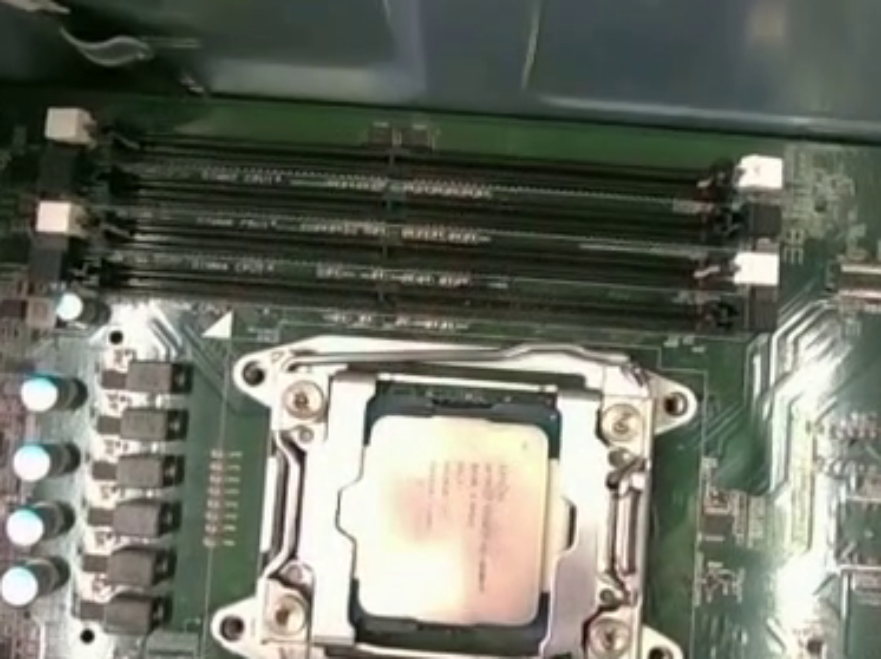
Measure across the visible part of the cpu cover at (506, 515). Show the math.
Physical span ≈ 8.2 cm
Endpoints: (268, 504), (648, 523)
Span in pixels = √((648 − 268)² + (523 − 504)²) = 380 px
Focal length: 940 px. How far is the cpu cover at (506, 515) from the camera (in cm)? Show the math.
Depth = focal length × physical span / span in pixels = 940 × 8.2 / 380 = 20.3 cm
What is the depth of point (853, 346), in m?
0.211
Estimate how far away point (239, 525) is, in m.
0.206
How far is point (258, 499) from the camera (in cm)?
20.7
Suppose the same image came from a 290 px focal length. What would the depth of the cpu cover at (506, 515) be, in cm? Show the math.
Depth = focal length × physical span / span in pixels = 290 × 8.2 / 380 = 6.3 cm
